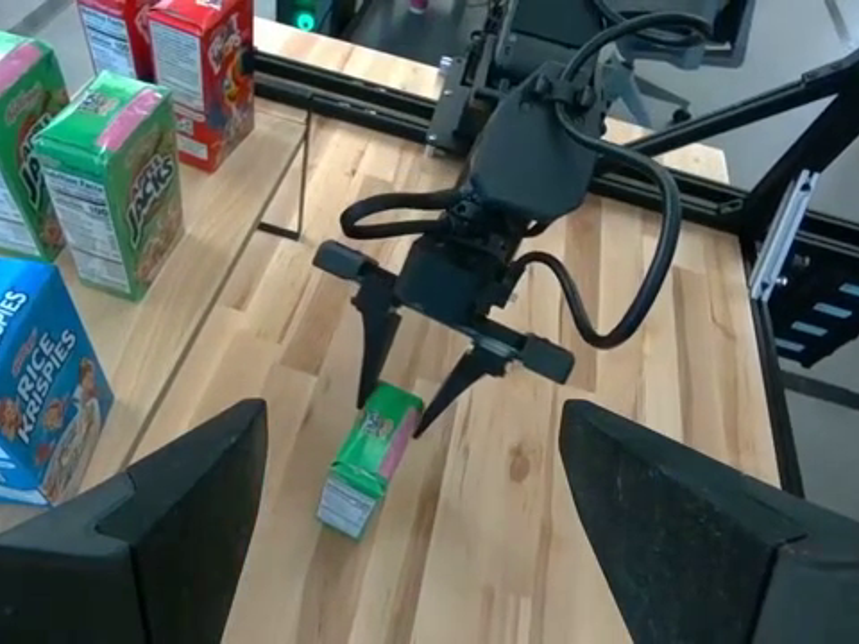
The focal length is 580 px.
> In this picture, how far from the camera is the green cereal box at (104, 145) in centimetres?
29cm
> Quick question, how long is the green cereal box at (104, 145) in centimetres?
13cm
